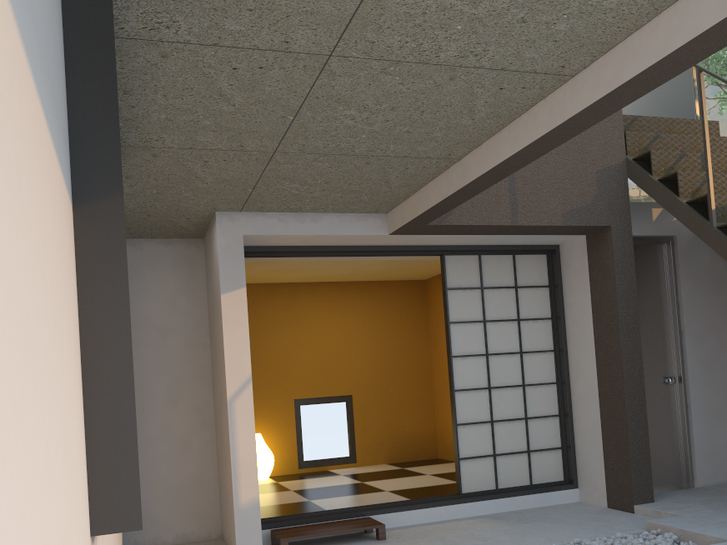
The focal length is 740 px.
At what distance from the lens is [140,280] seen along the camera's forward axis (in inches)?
209

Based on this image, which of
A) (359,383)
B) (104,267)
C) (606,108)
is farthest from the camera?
(359,383)

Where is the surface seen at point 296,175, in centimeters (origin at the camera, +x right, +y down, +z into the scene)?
(-36, -52, 406)

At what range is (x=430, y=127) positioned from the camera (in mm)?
3448

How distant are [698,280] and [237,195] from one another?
12.2 feet

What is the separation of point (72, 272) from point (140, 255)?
13.1 ft

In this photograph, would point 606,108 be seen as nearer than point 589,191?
Yes

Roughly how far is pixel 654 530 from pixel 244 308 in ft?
9.50

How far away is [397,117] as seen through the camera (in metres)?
3.30

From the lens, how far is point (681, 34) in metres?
2.40

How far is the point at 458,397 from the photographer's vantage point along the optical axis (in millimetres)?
5528

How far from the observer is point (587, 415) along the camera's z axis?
18.0 ft

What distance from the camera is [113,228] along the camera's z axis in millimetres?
1657

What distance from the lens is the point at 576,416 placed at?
563 cm

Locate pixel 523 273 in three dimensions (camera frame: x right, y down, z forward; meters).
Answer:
(1.28, 0.01, 5.87)

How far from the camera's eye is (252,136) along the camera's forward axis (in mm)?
3417

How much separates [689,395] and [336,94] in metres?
4.07

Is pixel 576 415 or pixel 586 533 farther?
pixel 576 415

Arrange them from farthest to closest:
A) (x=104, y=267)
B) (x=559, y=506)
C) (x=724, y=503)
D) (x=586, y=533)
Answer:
(x=559, y=506) > (x=724, y=503) > (x=586, y=533) > (x=104, y=267)

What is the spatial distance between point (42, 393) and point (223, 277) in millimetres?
3843

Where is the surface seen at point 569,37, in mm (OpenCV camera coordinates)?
(713, -807, 2632)

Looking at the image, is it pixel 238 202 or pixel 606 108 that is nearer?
pixel 606 108

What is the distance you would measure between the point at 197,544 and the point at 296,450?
2793mm
